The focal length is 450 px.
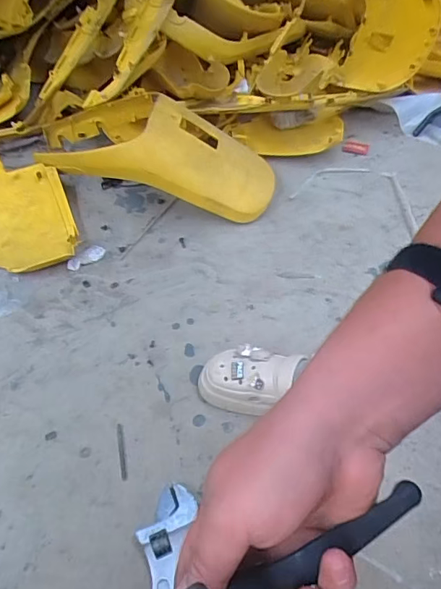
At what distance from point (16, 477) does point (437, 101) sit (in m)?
1.45

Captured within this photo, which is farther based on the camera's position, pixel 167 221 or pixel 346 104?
pixel 346 104

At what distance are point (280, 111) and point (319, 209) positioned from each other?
315 mm

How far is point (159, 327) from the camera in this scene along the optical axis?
90.9 cm

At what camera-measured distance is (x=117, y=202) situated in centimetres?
114.2

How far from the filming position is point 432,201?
114.0 cm

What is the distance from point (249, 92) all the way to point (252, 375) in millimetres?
963

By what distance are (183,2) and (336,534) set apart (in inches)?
59.06

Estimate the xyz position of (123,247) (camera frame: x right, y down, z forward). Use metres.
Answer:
(-0.221, -0.107, 1.039)

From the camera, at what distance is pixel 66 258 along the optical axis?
978 mm

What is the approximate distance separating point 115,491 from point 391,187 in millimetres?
963

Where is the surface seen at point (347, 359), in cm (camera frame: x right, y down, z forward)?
(6.7, 3.4, 23.9)

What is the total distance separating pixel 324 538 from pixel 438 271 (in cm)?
15.5

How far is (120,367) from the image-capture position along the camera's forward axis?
84.6 centimetres

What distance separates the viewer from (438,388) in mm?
238

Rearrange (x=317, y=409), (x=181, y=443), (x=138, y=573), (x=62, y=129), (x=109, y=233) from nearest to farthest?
(x=317, y=409) → (x=138, y=573) → (x=181, y=443) → (x=109, y=233) → (x=62, y=129)

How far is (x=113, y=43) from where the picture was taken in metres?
1.29

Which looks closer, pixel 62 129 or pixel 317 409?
pixel 317 409

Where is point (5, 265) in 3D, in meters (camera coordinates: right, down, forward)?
(-0.494, -0.066, 1.045)

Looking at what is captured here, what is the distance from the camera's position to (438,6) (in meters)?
1.32

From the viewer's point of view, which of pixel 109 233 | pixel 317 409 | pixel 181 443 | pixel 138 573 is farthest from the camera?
pixel 109 233

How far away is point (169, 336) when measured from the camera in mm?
896

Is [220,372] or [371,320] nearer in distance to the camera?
[371,320]
